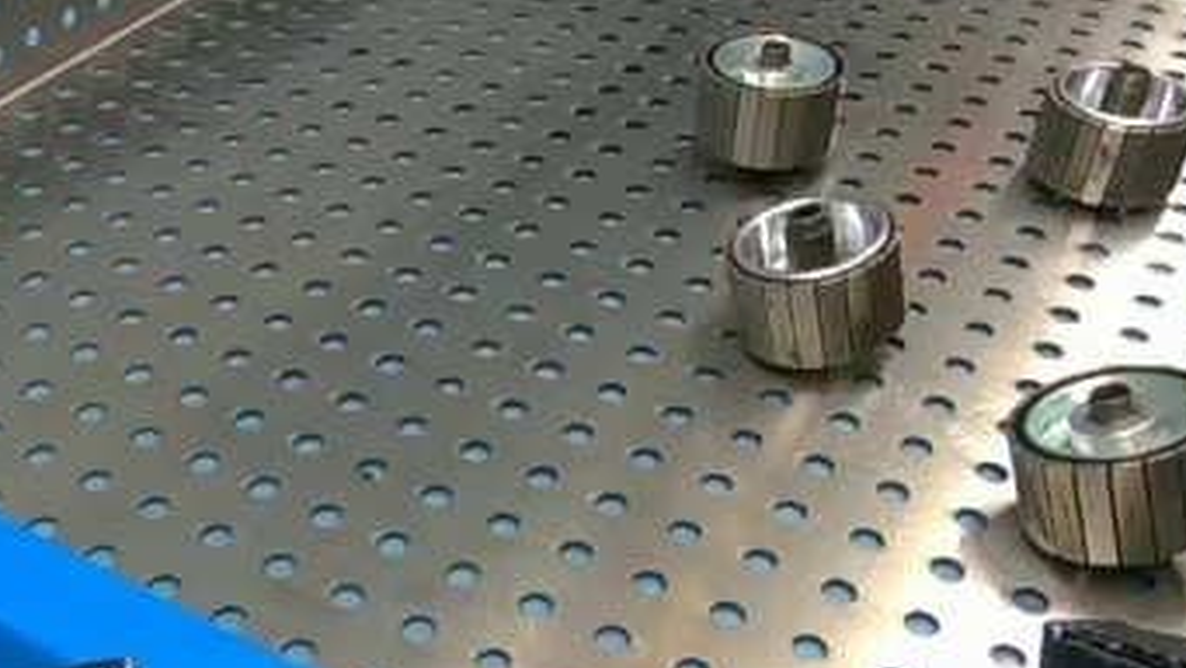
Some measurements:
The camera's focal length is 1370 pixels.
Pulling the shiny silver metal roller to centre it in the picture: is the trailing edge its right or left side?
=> Right
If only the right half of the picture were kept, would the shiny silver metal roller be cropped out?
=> No
